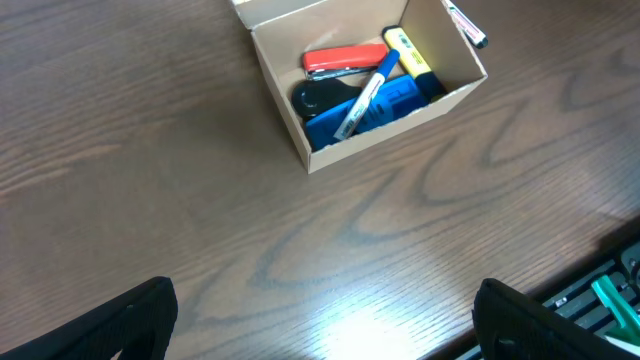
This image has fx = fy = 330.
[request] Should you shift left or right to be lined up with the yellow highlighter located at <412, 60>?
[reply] right
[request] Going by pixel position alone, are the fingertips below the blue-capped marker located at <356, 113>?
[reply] yes
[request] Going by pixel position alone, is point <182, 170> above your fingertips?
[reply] yes
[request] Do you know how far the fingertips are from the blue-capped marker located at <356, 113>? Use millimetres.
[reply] roughly 297 mm
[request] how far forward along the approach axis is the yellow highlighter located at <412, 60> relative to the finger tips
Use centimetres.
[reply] roughly 34.1 cm
